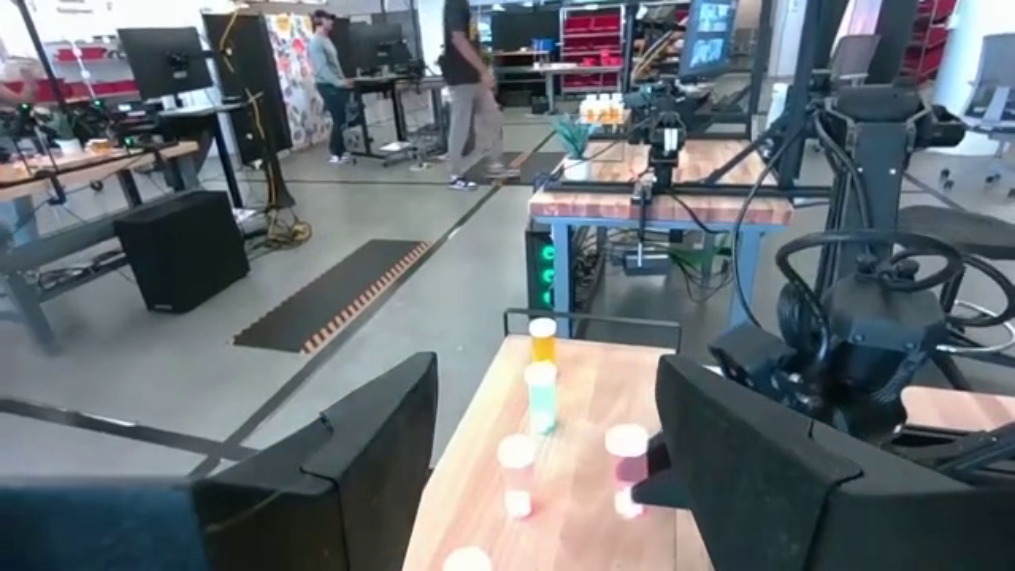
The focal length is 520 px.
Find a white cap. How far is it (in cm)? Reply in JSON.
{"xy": [625, 436], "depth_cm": 33.8}
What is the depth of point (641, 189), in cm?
159.9
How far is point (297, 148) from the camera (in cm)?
652.2
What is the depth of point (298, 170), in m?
6.058
